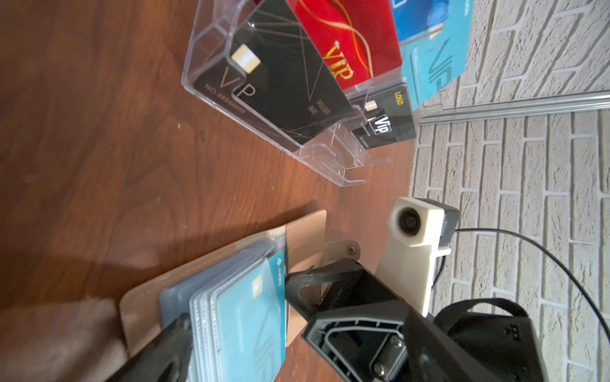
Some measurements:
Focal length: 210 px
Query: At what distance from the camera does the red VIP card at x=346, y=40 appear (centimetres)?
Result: The camera is 12.1 cm from the red VIP card at x=346, y=40.
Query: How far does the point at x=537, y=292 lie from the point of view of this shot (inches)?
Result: Around 22.1 in.
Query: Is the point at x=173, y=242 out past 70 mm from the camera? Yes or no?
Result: yes
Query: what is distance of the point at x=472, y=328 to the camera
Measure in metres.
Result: About 0.189 m.
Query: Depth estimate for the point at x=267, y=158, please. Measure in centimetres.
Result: 15.4 cm.
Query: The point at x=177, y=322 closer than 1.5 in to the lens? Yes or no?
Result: no
